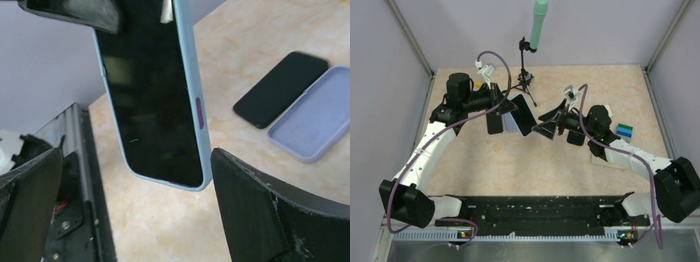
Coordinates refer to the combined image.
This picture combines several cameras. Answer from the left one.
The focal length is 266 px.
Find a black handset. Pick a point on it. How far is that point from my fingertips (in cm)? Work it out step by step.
Where the fingertips would meet: pixel (137, 153), depth: about 14.9 cm
Black handset: pixel (281, 88), depth: about 41.3 cm
Ahead = object depth - fingertip depth = 41.3 - 14.9 = 26.4 cm
Right of the fingertips: about 21.9 cm
Down from the fingertips: about -6.6 cm
Total distance = sqrt(ahead^2 + right^2 + down^2) = sqrt(26.4^2 + 21.9^2 + (-6.6)^2) = 34.9 cm
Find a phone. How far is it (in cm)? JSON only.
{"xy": [147, 91], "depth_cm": 17.1}
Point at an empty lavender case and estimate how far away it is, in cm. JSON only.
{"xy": [328, 112], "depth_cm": 35.3}
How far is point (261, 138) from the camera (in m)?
0.390
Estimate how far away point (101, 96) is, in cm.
73.3
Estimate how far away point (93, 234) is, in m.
0.459
